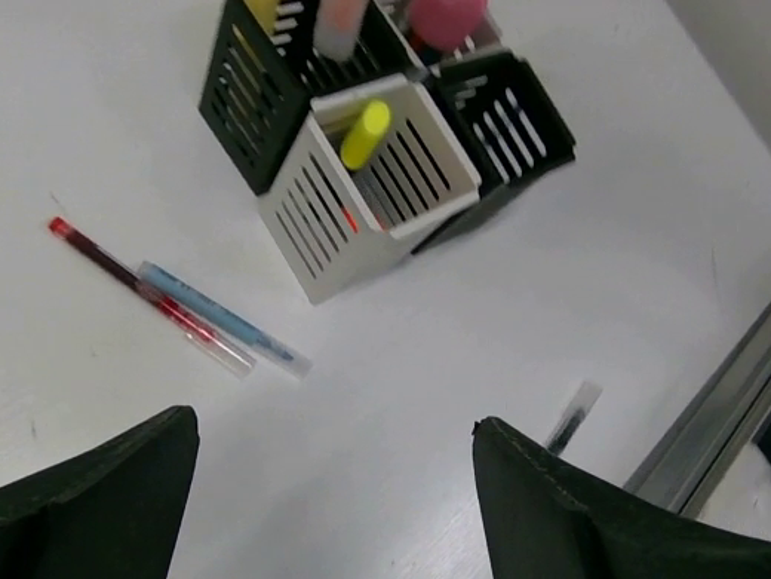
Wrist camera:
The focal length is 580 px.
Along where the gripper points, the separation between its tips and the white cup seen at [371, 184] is 0.27 m.
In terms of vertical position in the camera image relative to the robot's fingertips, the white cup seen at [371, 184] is further up.
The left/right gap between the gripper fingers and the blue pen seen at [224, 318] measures 0.08 m to the left.
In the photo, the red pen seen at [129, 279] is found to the left of the gripper.
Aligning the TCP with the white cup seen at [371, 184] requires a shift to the right.
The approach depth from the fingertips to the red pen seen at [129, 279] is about 0.17 m.
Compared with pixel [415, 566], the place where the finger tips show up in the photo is higher.
